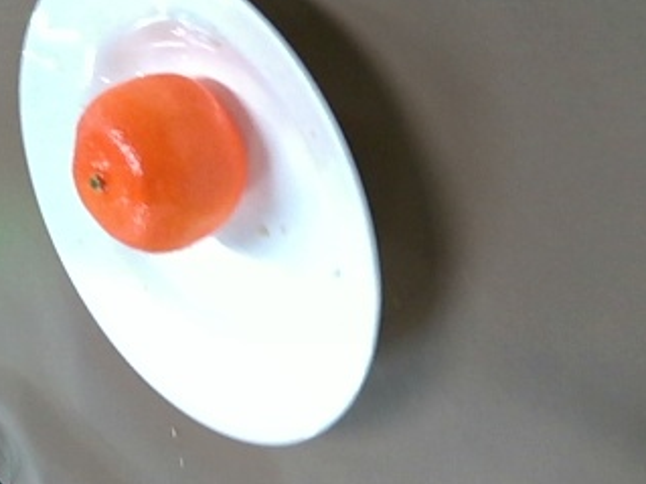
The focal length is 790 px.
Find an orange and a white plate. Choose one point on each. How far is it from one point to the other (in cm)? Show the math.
Orange: pixel (158, 169), depth ≈ 29.3 cm
White plate: pixel (248, 327), depth ≈ 35.4 cm
Gap across the image ≈ 7.4 cm
Depth gap = 35.4 - 29.3 = 6.1 cm
Distance = √(gap across the image² + depth gap²) = √(7.4² + 6.1²) = 9.6 cm
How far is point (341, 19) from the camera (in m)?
0.269
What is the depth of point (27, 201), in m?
0.503
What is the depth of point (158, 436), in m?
0.491
